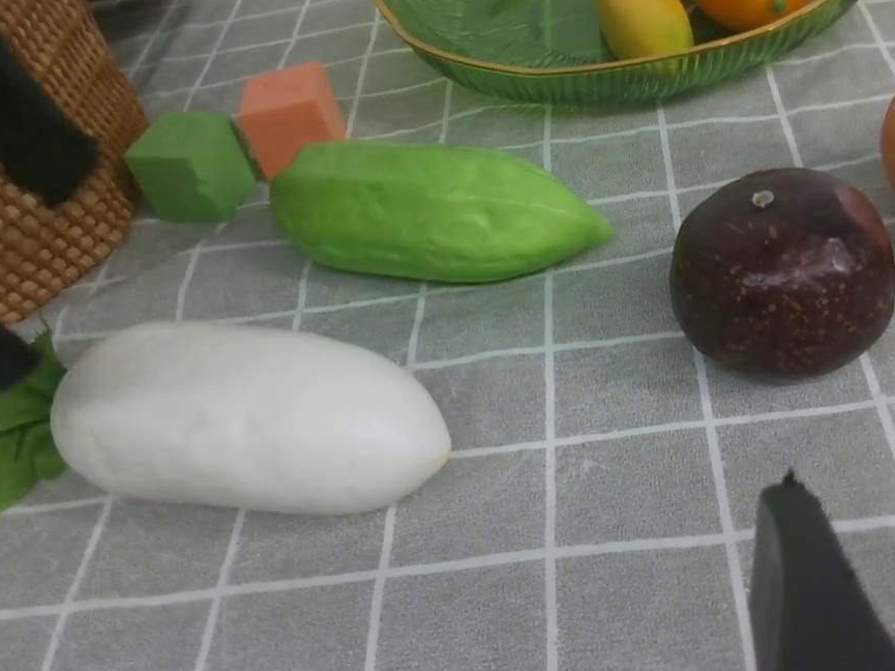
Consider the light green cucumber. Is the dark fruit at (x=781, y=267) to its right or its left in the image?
right
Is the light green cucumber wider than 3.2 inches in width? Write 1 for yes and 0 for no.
0
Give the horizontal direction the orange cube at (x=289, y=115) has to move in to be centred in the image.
right
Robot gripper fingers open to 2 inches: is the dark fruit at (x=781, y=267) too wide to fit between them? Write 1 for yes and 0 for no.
1
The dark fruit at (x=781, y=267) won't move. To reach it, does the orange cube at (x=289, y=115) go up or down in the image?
down
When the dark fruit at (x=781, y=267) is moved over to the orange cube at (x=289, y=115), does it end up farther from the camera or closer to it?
farther
